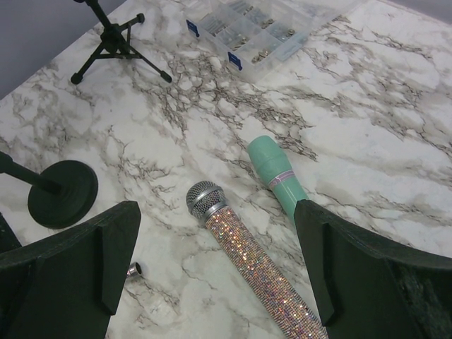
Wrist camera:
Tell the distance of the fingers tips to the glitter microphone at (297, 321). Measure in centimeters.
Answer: Roughly 20.7 centimeters
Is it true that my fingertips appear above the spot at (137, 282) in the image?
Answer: Yes
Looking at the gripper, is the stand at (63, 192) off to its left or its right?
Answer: Left
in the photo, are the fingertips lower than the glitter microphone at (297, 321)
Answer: No
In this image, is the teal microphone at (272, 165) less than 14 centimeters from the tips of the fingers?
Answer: No
